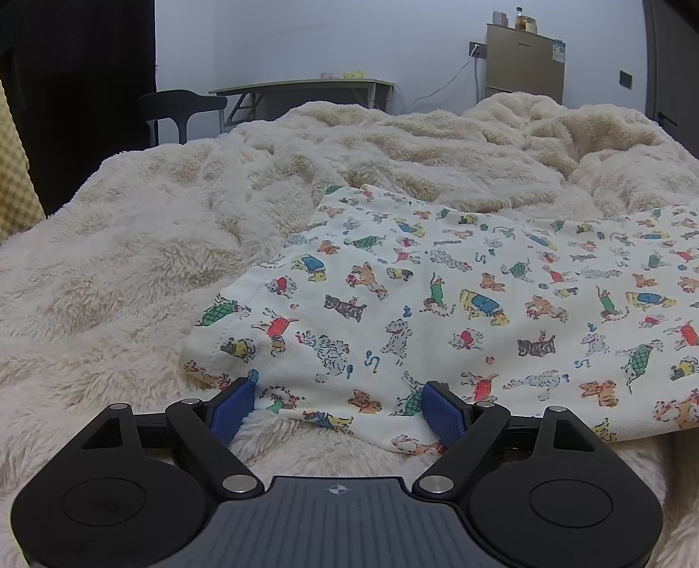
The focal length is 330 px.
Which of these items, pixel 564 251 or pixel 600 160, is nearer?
pixel 564 251

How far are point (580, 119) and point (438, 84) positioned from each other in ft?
4.32

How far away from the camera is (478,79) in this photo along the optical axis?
1458 mm

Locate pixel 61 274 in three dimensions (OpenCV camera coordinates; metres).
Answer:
(-0.206, -0.012, 0.171)

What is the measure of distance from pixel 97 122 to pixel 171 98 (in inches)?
20.59

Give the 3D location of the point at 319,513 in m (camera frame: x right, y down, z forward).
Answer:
(-0.005, 0.042, 0.050)

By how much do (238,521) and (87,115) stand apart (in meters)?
1.75

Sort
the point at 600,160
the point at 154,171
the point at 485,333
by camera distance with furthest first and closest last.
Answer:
the point at 600,160 > the point at 154,171 > the point at 485,333

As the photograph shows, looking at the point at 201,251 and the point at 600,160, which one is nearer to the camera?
the point at 201,251

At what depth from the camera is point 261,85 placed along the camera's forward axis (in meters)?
1.49

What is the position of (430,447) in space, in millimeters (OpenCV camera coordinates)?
(34, 67, 121)

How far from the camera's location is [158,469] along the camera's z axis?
0.06 m

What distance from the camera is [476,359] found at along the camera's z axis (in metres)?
0.15

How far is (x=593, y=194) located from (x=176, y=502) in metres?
0.54

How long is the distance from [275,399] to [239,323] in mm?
38

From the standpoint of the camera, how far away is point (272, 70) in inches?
71.39

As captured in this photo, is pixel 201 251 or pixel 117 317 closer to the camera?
pixel 117 317

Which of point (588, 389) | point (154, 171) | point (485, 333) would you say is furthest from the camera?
point (154, 171)

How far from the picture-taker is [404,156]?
490mm

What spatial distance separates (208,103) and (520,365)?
133.0cm

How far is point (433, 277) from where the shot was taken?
0.19 m

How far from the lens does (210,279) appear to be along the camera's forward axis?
216 millimetres

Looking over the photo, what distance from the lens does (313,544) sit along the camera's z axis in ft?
0.14
